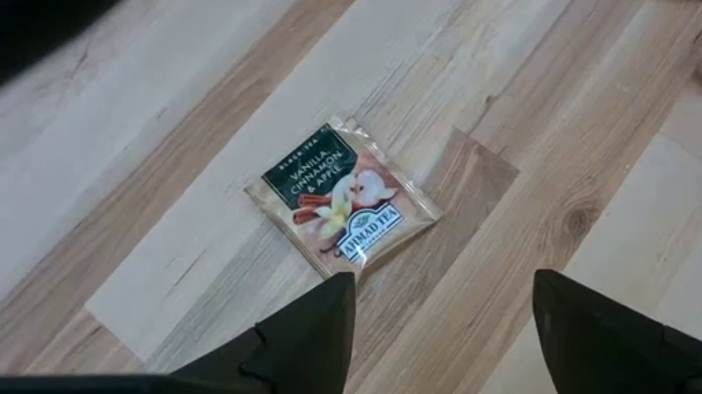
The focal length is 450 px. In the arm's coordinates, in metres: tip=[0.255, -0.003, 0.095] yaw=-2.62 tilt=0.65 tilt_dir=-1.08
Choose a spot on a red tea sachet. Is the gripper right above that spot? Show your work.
Red tea sachet: at (338, 197)
Where the gripper would land: (424, 320)
Gap right in the picture ≈ -0.042 m
Gap up in the picture ≈ 0.060 m
Picture right, in the arm's axes = (cos(yaw), sin(yaw)) = (cos(-2.62), sin(-2.62)) = (-0.867, -0.498)
Picture up, in the arm's axes = (-sin(yaw), cos(yaw)) = (0.498, -0.867)
Move = gap right × picture right + gap up × picture up = -0.042 × (-0.867, -0.498) + 0.060 × (0.498, -0.867) = (0.066, -0.031) m
Target = tip + move = (0.255, -0.003) + (0.066, -0.031) = (0.321, -0.034) m
Length of the move = √(0.066² + (-0.031)²) = 0.073 m
Lined up (within 0.02 m)? 0.073 ≥ 0.02, so no
